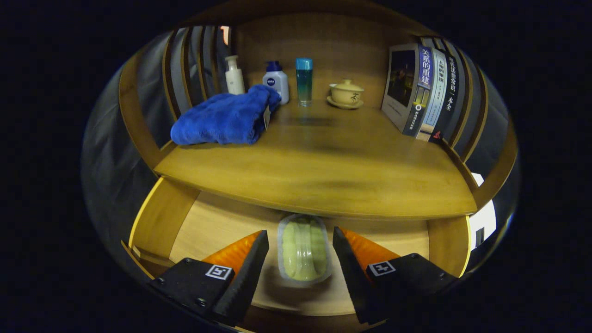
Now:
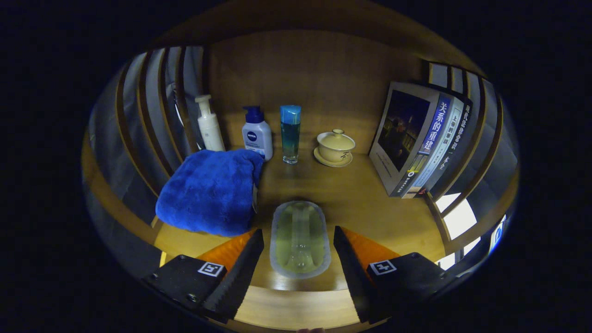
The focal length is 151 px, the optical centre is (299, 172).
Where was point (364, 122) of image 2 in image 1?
[372, 78]
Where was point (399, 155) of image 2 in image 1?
[405, 95]
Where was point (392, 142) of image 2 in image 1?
[398, 88]
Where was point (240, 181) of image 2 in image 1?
[255, 98]
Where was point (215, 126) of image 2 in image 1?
[240, 77]
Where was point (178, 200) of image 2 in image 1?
[195, 115]
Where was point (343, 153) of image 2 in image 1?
[353, 94]
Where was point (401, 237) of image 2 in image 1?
[420, 165]
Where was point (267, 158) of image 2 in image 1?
[283, 101]
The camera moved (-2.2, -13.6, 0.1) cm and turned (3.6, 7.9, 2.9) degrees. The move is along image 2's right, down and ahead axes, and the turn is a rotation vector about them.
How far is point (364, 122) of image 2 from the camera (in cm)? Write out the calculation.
Same point in image 1: (372, 78)
Lens distortion: too large to triangulate
Depth ≈ 33.7 cm
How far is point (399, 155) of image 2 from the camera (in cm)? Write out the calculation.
Same point in image 1: (405, 95)
Lens distortion: too large to triangulate
Depth ≈ 24.4 cm
